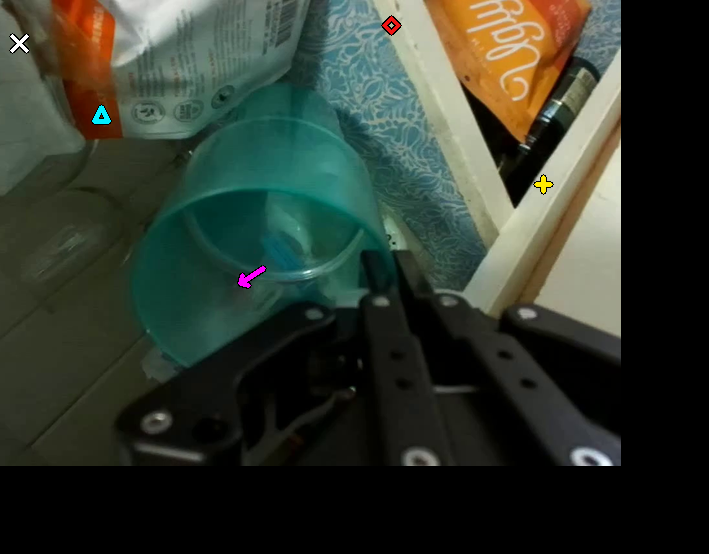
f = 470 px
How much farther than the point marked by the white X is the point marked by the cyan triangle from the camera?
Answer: Approximately 5 centimeters
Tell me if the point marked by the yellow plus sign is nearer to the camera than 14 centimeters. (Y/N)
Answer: N
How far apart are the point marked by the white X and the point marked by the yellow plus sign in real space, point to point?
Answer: Approximately 28 centimeters
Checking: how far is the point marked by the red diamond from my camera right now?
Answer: Approximately 23 centimeters
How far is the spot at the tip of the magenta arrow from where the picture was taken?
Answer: Approximately 21 centimeters
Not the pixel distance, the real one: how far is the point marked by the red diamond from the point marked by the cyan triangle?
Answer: Approximately 14 centimeters
